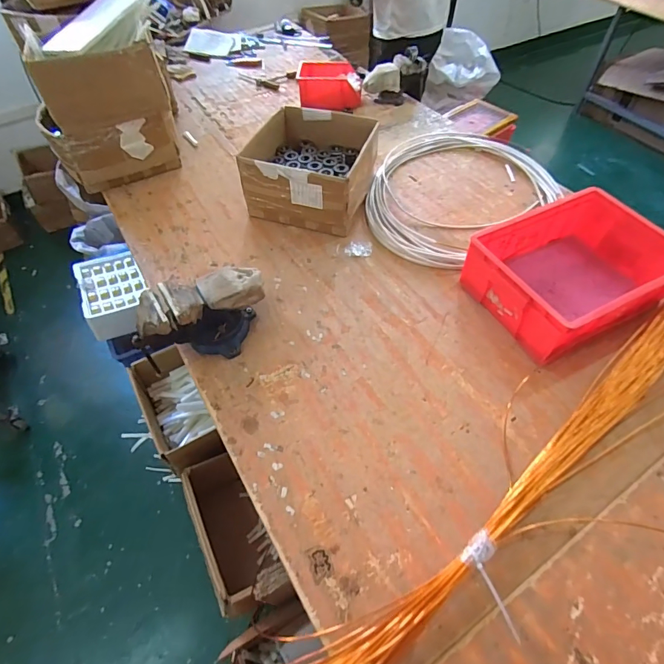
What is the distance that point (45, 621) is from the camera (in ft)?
4.038

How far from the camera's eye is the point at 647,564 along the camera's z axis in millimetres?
662

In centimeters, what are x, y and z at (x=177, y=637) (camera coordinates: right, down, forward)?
(-45.8, 90.6, 120.8)

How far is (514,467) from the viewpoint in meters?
0.753

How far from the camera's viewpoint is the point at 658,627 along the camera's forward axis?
0.614m

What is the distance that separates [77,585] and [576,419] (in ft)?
4.920

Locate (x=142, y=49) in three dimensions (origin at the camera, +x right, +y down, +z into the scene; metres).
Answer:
(-0.509, -0.758, 1.094)

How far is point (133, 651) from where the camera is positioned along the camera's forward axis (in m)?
1.175

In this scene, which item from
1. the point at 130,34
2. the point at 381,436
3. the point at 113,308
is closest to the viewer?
the point at 381,436

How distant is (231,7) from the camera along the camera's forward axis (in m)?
2.247

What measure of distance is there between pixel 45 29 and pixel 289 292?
45.61 inches

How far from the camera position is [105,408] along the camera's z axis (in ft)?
5.161

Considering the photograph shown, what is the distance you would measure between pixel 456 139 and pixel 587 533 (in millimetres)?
1284

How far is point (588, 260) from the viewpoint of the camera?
1.073 metres

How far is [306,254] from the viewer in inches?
43.41

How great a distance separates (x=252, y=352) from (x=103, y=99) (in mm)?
844

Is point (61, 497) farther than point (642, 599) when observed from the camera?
Yes

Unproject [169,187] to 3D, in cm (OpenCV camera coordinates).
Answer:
(-51.7, -46.1, 129.9)

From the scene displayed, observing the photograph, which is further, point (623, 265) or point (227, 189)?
point (227, 189)

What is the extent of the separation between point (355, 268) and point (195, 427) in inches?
24.01

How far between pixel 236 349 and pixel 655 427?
862 mm

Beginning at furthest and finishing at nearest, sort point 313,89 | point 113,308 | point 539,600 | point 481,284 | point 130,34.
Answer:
point 313,89 > point 113,308 > point 130,34 > point 481,284 > point 539,600
